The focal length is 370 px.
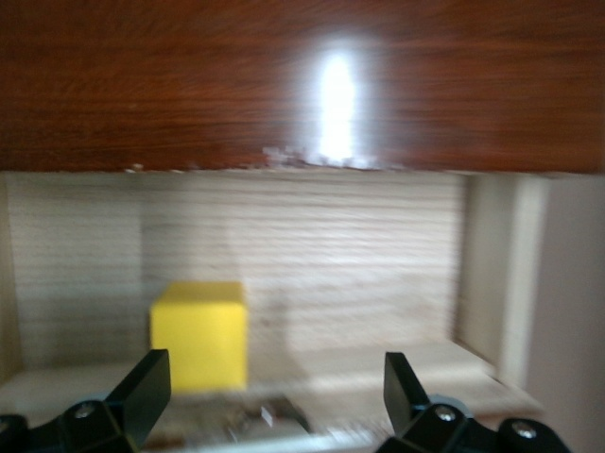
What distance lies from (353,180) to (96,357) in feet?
0.664

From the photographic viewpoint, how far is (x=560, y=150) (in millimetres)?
176

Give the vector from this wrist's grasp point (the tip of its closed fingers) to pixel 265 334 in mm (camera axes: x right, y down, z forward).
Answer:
(-16, 13, 86)

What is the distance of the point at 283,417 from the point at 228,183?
14.3cm

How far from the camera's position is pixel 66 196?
0.218 meters

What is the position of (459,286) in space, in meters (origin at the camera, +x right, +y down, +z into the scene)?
(0.116, 0.044, 0.273)

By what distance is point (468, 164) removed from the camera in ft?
0.550

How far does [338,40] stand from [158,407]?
0.536 feet

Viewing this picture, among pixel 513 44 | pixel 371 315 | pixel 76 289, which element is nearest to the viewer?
pixel 513 44

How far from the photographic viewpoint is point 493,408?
215mm

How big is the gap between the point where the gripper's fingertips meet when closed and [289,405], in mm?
64

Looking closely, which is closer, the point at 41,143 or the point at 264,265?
the point at 41,143

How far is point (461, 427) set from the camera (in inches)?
3.89

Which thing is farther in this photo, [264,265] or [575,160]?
[264,265]

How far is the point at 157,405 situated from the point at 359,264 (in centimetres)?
15.7

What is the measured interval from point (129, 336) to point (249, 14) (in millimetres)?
201

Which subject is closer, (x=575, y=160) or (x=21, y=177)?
(x=575, y=160)

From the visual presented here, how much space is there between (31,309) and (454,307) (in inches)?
11.20

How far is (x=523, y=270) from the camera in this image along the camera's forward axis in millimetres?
234

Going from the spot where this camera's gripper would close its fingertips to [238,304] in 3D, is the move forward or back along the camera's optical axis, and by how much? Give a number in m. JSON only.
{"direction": "forward", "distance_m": 0.035}

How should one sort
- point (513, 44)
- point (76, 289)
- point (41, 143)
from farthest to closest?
point (76, 289), point (513, 44), point (41, 143)

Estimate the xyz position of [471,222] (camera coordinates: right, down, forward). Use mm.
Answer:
(120, -4, 264)

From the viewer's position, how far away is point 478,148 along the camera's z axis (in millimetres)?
168

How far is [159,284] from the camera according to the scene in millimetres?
234

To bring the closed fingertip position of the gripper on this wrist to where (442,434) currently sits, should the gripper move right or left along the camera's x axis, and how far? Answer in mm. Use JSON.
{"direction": "right", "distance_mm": 47}

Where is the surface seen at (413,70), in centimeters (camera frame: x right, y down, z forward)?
(4.7, -6.9, 15.9)

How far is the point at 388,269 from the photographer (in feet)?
0.855
